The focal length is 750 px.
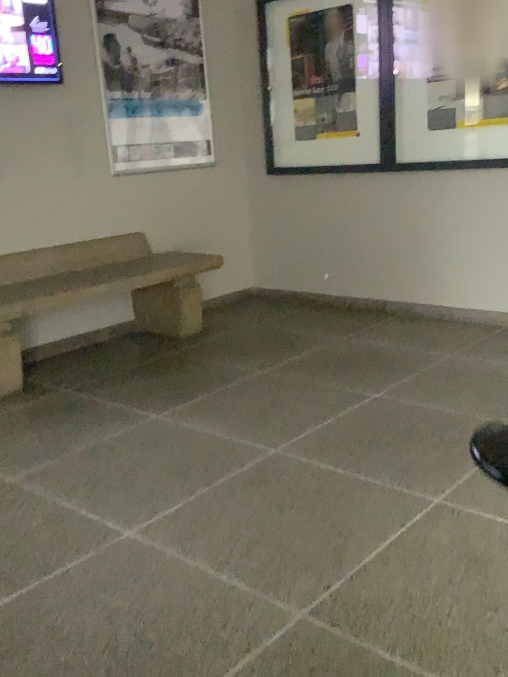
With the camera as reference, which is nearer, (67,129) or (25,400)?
(25,400)

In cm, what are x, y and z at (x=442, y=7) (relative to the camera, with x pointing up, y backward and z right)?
(180, -402, 103)

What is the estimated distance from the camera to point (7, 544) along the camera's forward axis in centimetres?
230

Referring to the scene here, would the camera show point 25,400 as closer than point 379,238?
Yes

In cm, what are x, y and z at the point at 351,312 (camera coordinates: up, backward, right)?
(17, -476, 62)

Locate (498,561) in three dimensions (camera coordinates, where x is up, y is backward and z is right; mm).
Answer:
(-598, -1991, 656)

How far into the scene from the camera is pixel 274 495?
2495mm

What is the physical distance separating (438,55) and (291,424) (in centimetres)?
234

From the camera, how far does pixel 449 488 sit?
2.40 m

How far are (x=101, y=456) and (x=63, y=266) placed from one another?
1.62 meters

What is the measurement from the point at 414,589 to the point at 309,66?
3.66 metres

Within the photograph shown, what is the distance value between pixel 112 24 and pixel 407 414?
2.91 meters

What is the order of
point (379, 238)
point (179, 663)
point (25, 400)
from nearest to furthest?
1. point (179, 663)
2. point (25, 400)
3. point (379, 238)

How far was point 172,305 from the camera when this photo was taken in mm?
4407

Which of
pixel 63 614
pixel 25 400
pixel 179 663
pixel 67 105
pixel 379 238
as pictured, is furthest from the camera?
pixel 379 238

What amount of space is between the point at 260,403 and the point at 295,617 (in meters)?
1.55

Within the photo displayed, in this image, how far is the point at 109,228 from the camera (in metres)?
4.57

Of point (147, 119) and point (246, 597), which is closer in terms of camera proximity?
point (246, 597)

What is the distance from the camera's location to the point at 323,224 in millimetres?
4909

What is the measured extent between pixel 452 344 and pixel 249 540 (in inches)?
85.0

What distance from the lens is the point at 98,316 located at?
4.45m

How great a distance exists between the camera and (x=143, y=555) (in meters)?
2.18

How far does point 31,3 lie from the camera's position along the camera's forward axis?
12.9 feet
